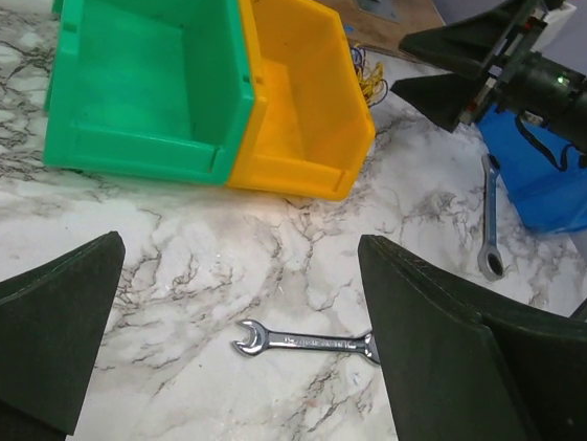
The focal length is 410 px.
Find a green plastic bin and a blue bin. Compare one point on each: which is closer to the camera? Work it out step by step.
Green plastic bin: pixel (149, 97), depth ~ 32.5 cm
Blue bin: pixel (551, 199), depth ~ 57.6 cm
Compare the depths: 32.5 < 57.6
Closer: green plastic bin
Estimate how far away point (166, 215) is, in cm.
29.4
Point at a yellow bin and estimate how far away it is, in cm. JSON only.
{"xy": [310, 134], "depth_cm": 39.8}
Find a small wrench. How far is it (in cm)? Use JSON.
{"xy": [491, 265], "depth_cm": 49.5}
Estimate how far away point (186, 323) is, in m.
0.268
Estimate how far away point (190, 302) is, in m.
0.276
